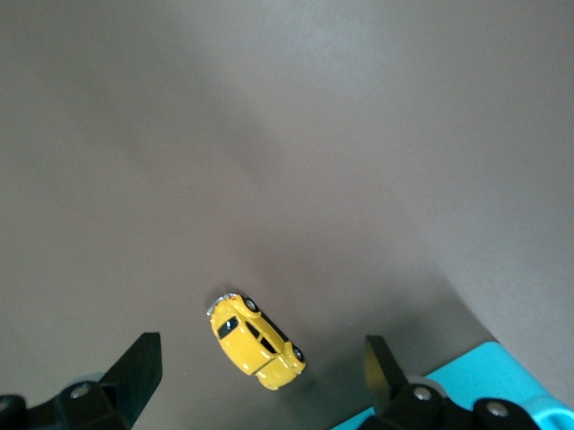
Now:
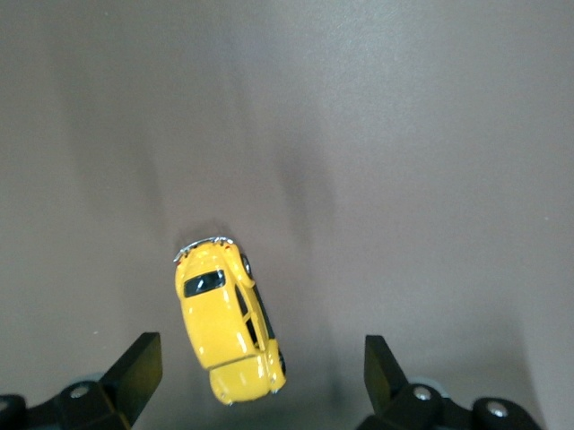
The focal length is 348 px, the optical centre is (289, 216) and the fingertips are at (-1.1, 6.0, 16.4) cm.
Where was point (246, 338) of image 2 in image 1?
[264, 350]
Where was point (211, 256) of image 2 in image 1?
[226, 309]
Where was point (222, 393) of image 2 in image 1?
[269, 385]
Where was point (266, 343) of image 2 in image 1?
[282, 346]
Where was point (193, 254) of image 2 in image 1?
[216, 310]
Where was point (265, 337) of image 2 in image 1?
[279, 343]
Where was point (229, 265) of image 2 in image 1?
[238, 310]
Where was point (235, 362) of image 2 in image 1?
[266, 365]
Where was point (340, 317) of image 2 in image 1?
[325, 310]
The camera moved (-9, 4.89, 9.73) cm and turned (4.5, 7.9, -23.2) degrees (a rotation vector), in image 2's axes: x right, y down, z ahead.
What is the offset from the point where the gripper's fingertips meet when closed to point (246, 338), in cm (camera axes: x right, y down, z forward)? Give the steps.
Match in image 1: (264, 350)
Lens distortion: small
With the camera's turn undone = (264, 350) rotated by (-4.5, -7.9, 23.2) degrees = (154, 354)
Shift in x = 154 - 246 = -92 px
Pixels from centre = 154 - 289 = -135 px
Depth = (focal length × move right - pixels from centre × move ahead) / shift = (348 × (-9) - (-135) × 9.73) / (-92) = (-3132 - (-1313.55)) / (-92) = -1818.45 / (-92) = 19.8 cm
Right of the camera = (x - centre x) × depth / focal length = (246 - 289) × 19.8 / 348 = -2.4 cm
Down from the camera = (y - centre y) × depth / focal length = (338 - 216) × 19.8 / 348 = 6.9 cm
Offset = (right, down, depth) - fingertips = (-2.4, 6.9, 19.8) - (-1.1, 6.0, 16.4) = (-1.3, 0.9, 3.4) cm
Between the fingers? no
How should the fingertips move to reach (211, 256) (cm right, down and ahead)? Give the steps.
Match in image 1: (226, 309)
Lens distortion: small
With the camera's turn undone = (226, 309) rotated by (-4.5, -7.9, 23.2) degrees = (134, 298)
Shift in x = 134 - 211 = -77 px
Pixels from centre = 134 - 289 = -155 px
Depth = (focal length × move right - pixels from centre × move ahead) / shift = (348 × (-9) - (-155) × 9.73) / (-77) = (-3132 - (-1508.15)) / (-77) = -1623.85 / (-77) = 21.1 cm
Right of the camera = (x - centre x) × depth / focal length = (211 - 289) × 21.1 / 348 = -4.7 cm
Down from the camera = (y - centre y) × depth / focal length = (256 - 216) × 21.1 / 348 = 2.4 cm
Offset = (right, down, depth) - fingertips = (-4.7, 2.4, 21.1) - (-1.1, 6.0, 16.4) = (-3.6, -3.6, 4.7) cm
Between the fingers? no
